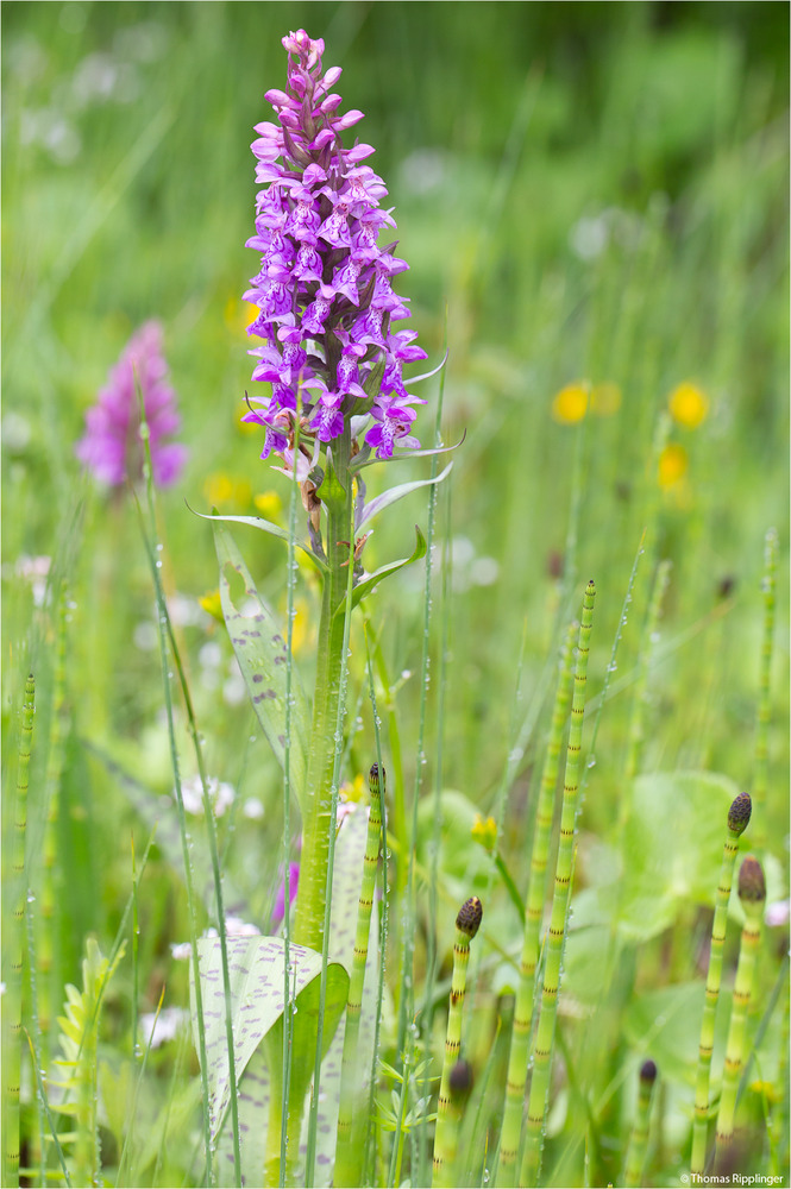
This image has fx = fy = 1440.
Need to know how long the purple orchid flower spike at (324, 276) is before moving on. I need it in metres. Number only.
0.108
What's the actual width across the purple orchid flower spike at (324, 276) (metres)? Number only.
0.041
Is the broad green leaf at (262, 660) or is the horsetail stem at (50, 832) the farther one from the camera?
horsetail stem
